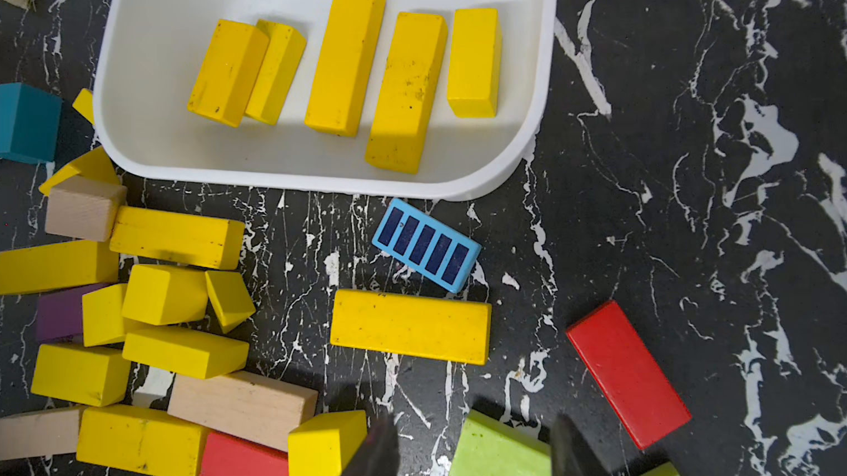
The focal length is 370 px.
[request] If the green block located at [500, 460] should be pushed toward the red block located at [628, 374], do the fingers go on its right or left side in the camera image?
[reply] Left
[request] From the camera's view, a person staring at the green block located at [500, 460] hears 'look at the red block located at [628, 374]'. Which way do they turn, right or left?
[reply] Right
